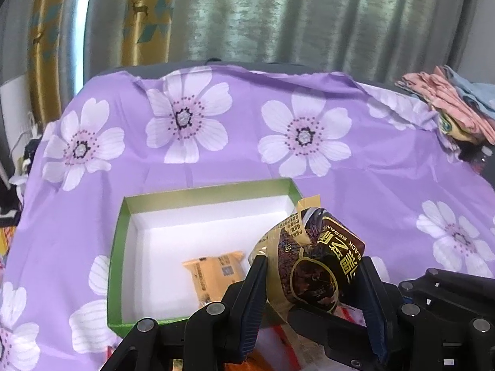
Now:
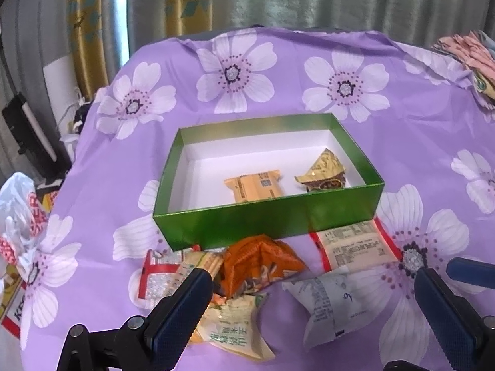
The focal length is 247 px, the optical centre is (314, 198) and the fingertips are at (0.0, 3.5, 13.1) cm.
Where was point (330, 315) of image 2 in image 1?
out of view
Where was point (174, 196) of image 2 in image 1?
[125, 292]
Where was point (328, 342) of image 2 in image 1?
out of view
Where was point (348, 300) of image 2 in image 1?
out of view
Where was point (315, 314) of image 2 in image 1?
out of view
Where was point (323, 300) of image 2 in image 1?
out of view
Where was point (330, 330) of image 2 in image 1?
out of view
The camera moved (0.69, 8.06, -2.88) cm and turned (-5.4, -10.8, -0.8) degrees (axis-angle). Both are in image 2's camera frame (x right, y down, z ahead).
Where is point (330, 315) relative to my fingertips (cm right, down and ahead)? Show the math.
Same point in image 1: out of view, so can't triangulate
Estimated depth ≈ 19.2 cm
Right of the camera ≈ 1.4 cm
Down from the camera ≈ 9.8 cm
Offset = (right, down, depth) - fingertips = (1.4, 9.8, 19.2) - (0.0, 3.5, 13.1) = (1.4, 6.3, 6.1) cm
Between the fingers? no
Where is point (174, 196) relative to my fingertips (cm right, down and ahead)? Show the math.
Same point in image 1: (125, 292)
Lens distortion: too large to triangulate
Estimated depth ≈ 29.6 cm
Right of the camera ≈ -19.0 cm
Down from the camera ≈ -0.3 cm
Offset = (right, down, depth) - fingertips = (-19.0, -0.3, 29.6) - (0.0, 3.5, 13.1) = (-19.0, -3.8, 16.5) cm
Between the fingers? no
